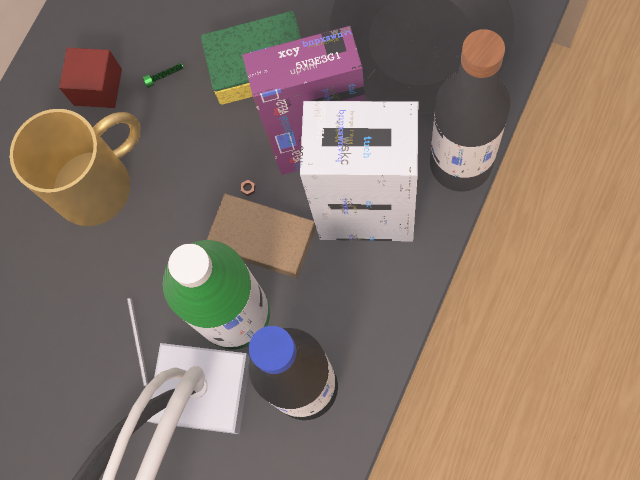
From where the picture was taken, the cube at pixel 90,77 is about 87.2 cm away.
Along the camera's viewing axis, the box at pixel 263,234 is 83.8 cm out.
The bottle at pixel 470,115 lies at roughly 70.4 cm from the camera.
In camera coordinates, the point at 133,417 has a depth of 63.4 cm.
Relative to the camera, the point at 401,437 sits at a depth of 155.4 cm.
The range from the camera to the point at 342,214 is 77.1 cm.
